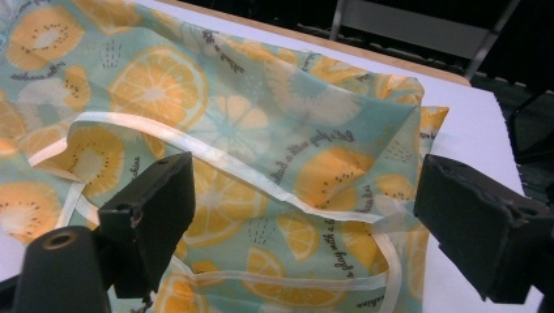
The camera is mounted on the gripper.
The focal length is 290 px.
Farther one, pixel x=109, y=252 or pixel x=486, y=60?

pixel x=486, y=60

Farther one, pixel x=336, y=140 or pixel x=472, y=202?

pixel x=336, y=140

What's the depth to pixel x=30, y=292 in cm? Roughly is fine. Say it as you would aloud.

five centimetres

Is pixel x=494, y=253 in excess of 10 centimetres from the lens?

no

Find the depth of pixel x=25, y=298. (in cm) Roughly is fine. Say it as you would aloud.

five centimetres

